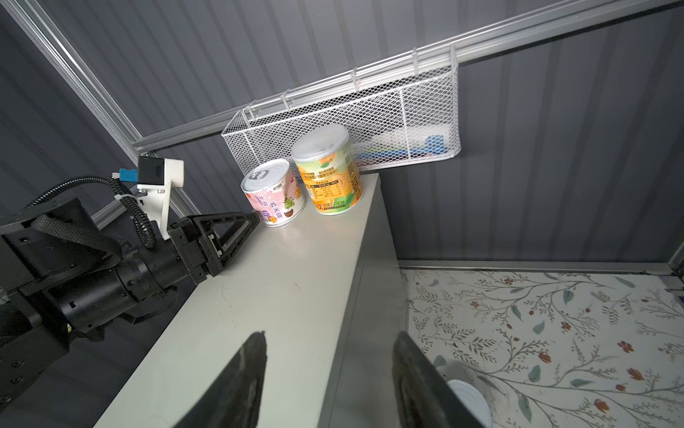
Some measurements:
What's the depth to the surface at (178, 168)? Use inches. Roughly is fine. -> About 11 in
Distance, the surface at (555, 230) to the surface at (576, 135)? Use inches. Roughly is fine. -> About 8 in
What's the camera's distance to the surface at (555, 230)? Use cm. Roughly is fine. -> About 50 cm
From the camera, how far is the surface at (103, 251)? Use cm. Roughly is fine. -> About 24 cm
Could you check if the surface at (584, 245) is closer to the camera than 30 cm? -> No
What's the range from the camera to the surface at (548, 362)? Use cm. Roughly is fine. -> About 41 cm
